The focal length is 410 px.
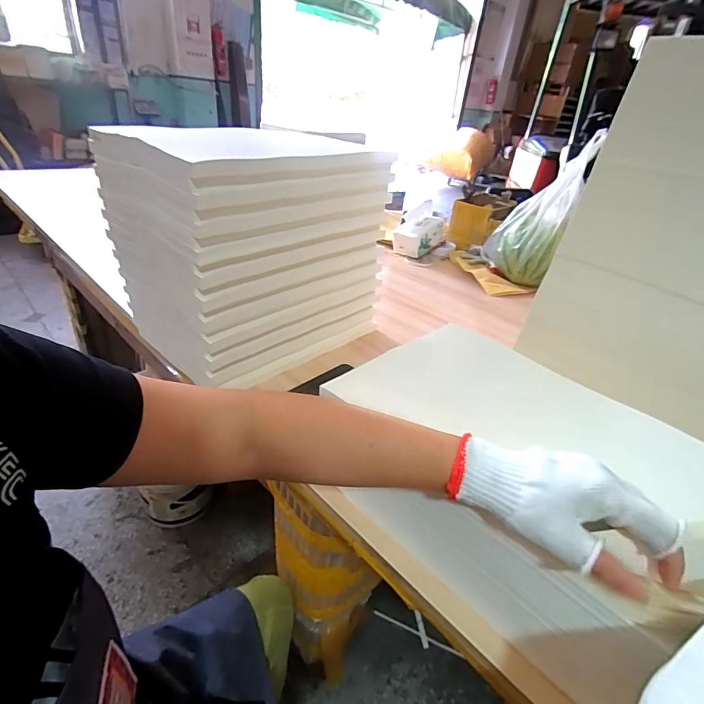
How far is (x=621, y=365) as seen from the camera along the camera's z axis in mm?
590

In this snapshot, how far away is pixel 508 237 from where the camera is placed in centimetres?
111.0

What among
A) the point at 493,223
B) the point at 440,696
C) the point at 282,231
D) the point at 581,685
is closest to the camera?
the point at 581,685

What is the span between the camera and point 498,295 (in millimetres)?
1072

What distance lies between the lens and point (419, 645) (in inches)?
42.88

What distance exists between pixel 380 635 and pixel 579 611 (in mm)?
988

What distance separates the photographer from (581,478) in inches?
11.40

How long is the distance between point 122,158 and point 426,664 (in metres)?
1.282

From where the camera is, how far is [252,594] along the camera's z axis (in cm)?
67.8

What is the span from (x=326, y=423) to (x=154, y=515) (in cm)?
118.6

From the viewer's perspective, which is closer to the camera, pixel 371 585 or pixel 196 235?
pixel 196 235

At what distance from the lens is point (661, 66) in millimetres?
438

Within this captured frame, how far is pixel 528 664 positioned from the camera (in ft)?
1.179

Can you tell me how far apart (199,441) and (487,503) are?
0.764 feet

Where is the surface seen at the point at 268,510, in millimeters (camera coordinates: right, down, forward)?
(-267, 507, 1303)

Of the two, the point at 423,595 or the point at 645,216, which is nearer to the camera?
the point at 423,595

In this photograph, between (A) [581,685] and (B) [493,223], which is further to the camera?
(B) [493,223]

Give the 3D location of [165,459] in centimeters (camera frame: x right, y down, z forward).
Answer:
(-14.7, 8.4, 32.0)

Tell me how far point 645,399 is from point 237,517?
3.805ft

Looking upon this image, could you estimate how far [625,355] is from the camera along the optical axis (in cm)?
58.1

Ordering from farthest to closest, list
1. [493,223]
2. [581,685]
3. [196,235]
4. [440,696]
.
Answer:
1. [493,223]
2. [440,696]
3. [196,235]
4. [581,685]

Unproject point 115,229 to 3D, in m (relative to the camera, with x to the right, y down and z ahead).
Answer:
(-0.359, -0.185, 0.617)

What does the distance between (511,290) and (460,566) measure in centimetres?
85.7
